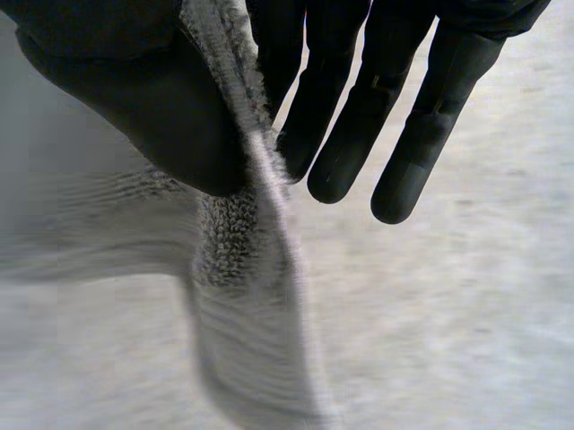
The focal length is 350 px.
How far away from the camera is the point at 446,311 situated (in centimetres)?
65.5

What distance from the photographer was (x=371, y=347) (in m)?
0.625

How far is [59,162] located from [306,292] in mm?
427

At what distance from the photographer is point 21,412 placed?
1.674 ft

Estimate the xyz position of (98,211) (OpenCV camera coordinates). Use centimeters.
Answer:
(-27.6, 0.0, 52.3)

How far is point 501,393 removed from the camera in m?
0.687

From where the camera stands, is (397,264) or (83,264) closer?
(83,264)

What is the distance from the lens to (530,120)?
26.87 inches

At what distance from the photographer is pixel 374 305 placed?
623mm

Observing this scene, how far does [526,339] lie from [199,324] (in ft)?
2.083

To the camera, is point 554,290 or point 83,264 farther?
point 554,290

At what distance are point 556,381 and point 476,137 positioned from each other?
526 mm

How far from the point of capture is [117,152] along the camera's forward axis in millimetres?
526

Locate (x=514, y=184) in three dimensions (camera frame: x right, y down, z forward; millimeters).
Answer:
(445, -52, 677)

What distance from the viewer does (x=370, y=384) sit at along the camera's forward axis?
2.055 ft

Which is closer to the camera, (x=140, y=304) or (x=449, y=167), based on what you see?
(x=140, y=304)

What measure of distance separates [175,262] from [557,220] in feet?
2.418

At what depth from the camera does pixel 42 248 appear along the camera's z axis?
1.670 feet

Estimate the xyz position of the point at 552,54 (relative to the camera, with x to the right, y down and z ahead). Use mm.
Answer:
(525, -309, 683)

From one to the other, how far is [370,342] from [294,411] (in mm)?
175

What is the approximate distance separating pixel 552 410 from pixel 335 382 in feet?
1.583
